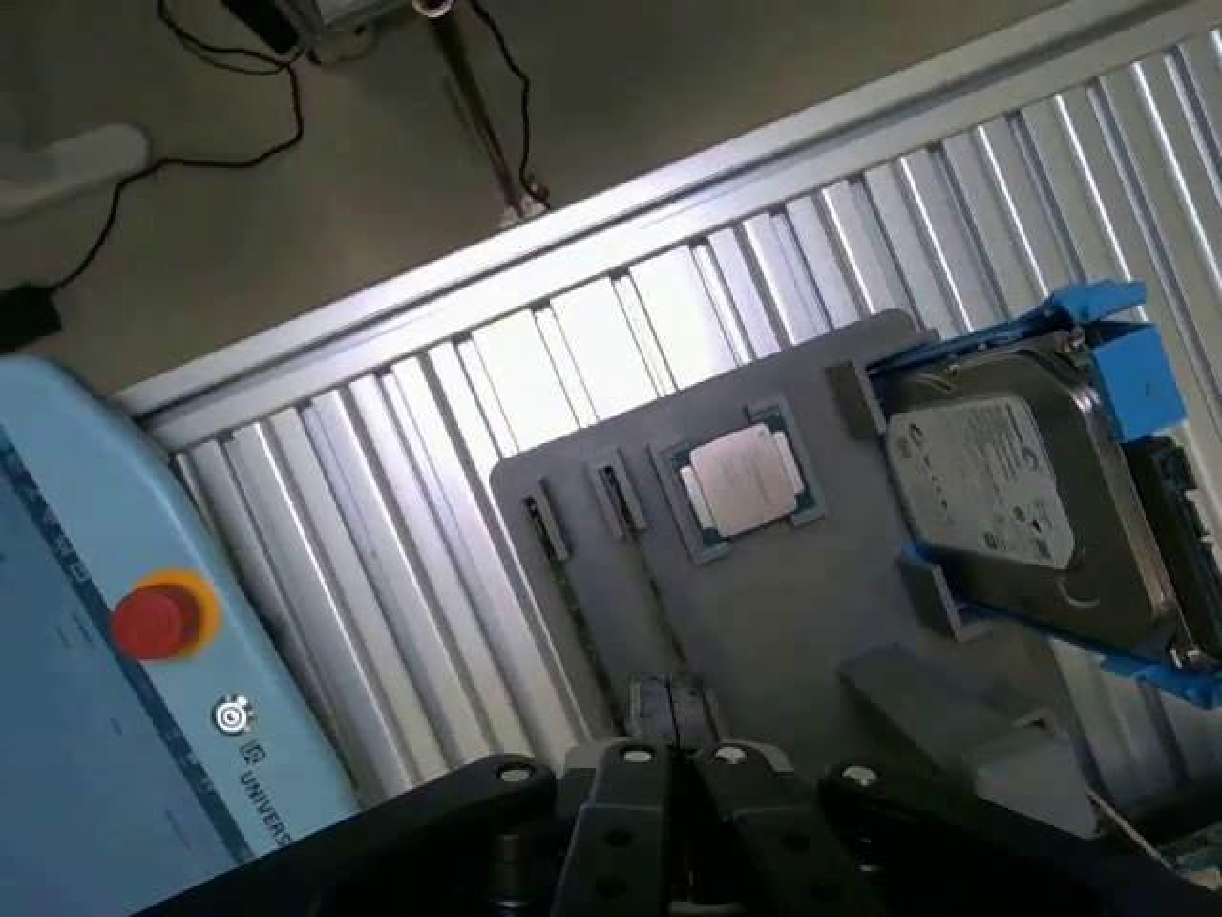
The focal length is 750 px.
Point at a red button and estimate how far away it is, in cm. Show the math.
Position in the image: (155, 621)
Opposite edges: (156, 585), (156, 658)
Apparent size = 658 − 585 = 73 px
Actual size ≈ 2.8 cm
Distance from the camera = focal length × actual size ÷ apparent size = 750 × 2.8 ÷ 73 = 28.8 cm
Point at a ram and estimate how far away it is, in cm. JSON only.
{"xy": [577, 614], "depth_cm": 34.5}
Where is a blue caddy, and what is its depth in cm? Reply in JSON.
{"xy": [1140, 383], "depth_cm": 19.0}
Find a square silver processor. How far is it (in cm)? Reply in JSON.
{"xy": [745, 480], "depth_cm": 33.0}
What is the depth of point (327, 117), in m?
1.217
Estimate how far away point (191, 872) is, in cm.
32.1
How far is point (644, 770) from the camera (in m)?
0.103
